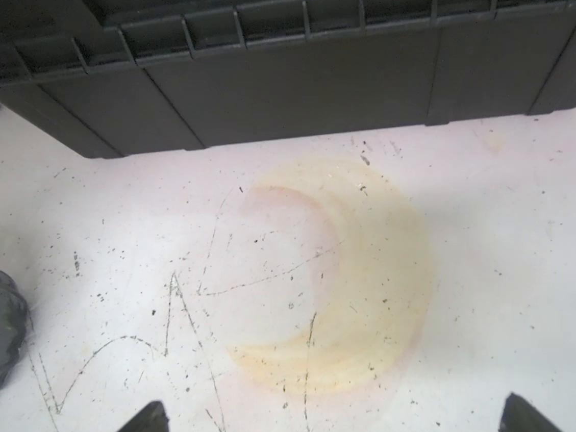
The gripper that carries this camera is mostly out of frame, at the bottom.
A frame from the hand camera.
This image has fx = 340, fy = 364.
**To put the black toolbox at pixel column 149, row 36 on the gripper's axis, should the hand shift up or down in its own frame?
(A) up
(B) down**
(A)

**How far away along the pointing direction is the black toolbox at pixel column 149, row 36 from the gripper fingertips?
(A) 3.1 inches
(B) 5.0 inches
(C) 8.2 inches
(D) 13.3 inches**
(B)

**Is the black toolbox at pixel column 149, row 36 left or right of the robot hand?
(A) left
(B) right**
(A)

